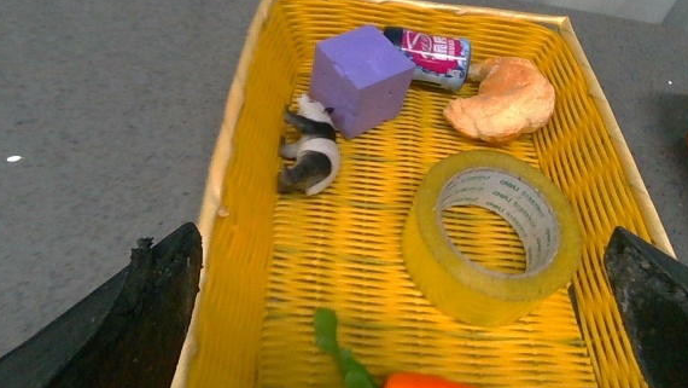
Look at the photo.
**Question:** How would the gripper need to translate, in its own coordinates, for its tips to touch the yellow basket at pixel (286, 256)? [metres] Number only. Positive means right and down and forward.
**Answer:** -0.056, 0.157, 0.170

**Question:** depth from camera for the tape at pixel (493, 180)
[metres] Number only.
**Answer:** 0.344

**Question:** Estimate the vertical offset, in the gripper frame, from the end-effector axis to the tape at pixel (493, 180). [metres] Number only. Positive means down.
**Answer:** 0.121

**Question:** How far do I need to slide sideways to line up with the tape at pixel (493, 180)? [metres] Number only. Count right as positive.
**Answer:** 0.089

